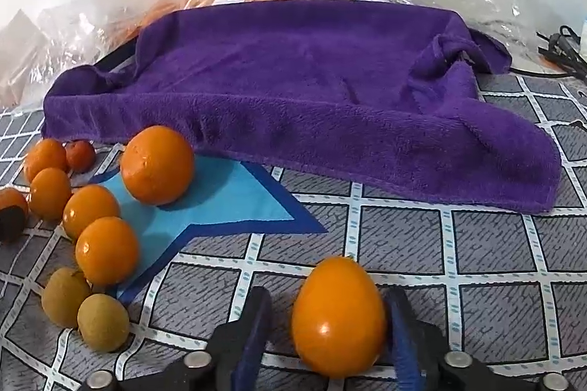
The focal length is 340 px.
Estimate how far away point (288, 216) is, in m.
0.157
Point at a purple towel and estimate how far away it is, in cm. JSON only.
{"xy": [361, 91], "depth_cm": 21.8}
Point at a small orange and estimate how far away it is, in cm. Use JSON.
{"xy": [107, 249], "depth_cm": 12.2}
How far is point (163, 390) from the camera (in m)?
0.061
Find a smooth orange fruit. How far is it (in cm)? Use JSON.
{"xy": [337, 320], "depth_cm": 9.5}
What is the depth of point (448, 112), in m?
0.140
